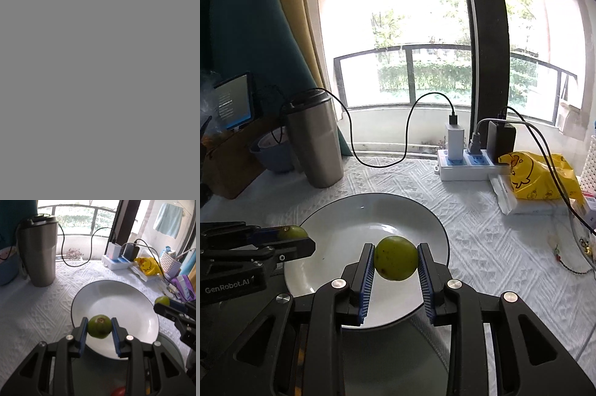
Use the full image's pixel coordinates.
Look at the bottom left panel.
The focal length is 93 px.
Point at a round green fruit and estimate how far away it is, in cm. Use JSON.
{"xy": [99, 328], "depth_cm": 9.5}
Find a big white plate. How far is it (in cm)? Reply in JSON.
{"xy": [129, 308], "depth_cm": 20.2}
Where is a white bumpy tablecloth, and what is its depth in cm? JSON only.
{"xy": [24, 313], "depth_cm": 14.3}
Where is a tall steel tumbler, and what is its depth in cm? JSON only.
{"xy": [39, 252], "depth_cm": 13.6}
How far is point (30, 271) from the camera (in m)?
0.158
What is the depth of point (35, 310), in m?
0.155
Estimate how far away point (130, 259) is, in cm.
32.9
